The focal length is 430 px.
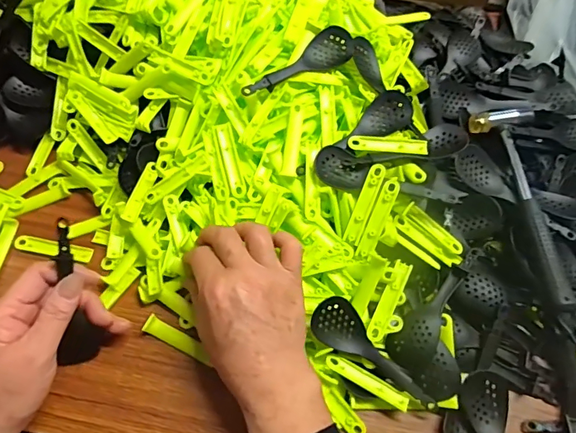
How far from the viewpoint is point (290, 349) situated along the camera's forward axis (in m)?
0.335

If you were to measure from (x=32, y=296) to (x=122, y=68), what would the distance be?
0.250m

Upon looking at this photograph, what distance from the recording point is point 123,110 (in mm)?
452

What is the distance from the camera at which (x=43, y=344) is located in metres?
0.326

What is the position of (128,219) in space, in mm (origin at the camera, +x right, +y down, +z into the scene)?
(-153, 2, 414)

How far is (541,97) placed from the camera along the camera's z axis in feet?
1.567

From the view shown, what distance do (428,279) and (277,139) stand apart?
0.198 metres

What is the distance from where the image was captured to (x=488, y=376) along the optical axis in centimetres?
37.3

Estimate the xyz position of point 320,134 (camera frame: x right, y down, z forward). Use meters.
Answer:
(0.032, -0.081, 0.427)

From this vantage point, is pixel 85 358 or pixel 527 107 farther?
pixel 527 107

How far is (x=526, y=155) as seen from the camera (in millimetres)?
440

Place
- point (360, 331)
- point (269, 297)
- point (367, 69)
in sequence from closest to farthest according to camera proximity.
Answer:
1. point (269, 297)
2. point (360, 331)
3. point (367, 69)

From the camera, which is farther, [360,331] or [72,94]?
[72,94]

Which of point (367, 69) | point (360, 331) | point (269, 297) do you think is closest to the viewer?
point (269, 297)

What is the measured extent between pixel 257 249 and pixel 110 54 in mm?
285

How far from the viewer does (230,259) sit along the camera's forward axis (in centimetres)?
34.7

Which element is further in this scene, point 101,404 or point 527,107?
point 527,107

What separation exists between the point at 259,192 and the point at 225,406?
191mm

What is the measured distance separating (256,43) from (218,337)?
0.957ft

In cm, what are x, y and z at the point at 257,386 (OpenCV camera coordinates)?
(-2.3, 12.4, 31.7)

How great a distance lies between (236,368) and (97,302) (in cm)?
13.6

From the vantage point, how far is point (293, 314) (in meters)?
0.349

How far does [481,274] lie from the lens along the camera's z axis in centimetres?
40.1
